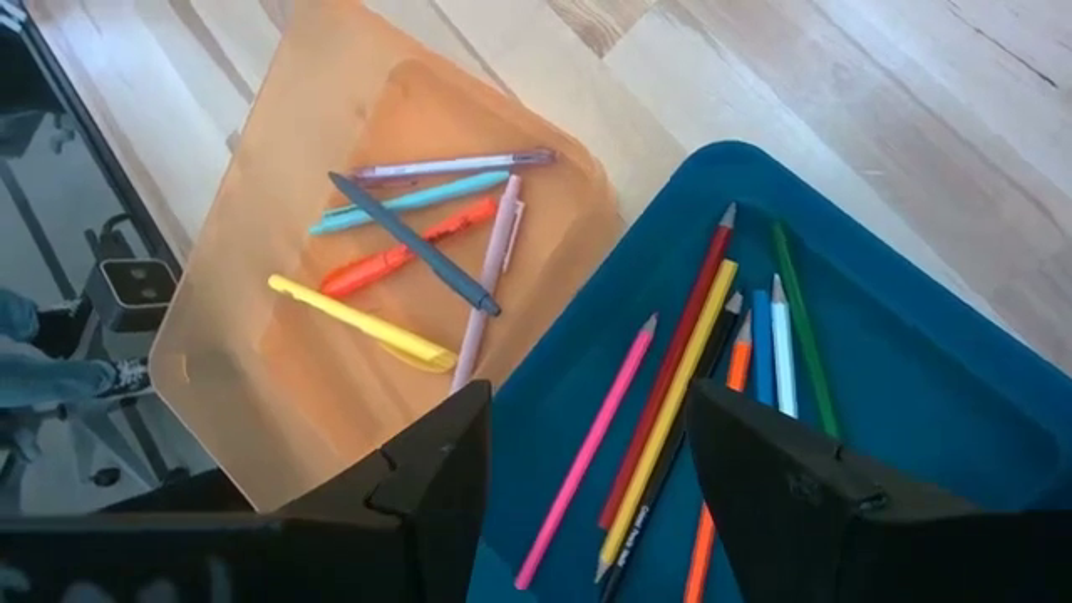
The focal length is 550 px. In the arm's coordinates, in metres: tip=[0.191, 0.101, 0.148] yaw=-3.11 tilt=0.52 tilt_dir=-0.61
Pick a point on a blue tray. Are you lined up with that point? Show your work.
Blue tray: pixel (938, 417)
Going straight down, the gripper lands at: (700, 326)
Offset right in the picture ~ 0.095 m
Offset up in the picture ~ -0.034 m
Picture right, in the arm's axes = (cos(yaw), sin(yaw)) = (cos(-3.11), sin(-3.11)) = (-1.000, -0.032)
Picture up, in the arm's axes = (-sin(yaw), cos(yaw)) = (0.032, -1.000)
Move = offset right * picture right + offset up * picture up = 0.095 * (-1.000, -0.032) + (-0.034) * (0.032, -1.000) = (-0.096, 0.031) m
Goal = tip + move = (0.191, 0.101) + (-0.096, 0.031) = (0.095, 0.132) m
Distance to move = sqrt((-0.096)**2 + 0.031**2) = 0.101 m
Lined up (within 0.02 m)? 0.101 >= 0.02, so no
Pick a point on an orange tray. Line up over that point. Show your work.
Orange tray: pixel (252, 335)
Going straight down, the gripper lands at: (700, 326)
Offset right in the picture ~ -0.305 m
Offset up in the picture ~ -0.018 m
Picture right, in the arm's axes = (cos(yaw), sin(yaw)) = (cos(-3.11), sin(-3.11)) = (-1.000, -0.032)
Picture up, in the arm's axes = (-sin(yaw), cos(yaw)) = (0.032, -1.000)
Move = offset right * picture right + offset up * picture up = -0.305 * (-1.000, -0.032) + (-0.018) * (0.032, -1.000) = (0.304, 0.028) m
Goal = tip + move = (0.191, 0.101) + (0.304, 0.028) = (0.495, 0.129) m
Distance to move = sqrt(0.304**2 + 0.028**2) = 0.305 m
Lined up to begin with (within 0.02 m)? 0.305 >= 0.02, so no
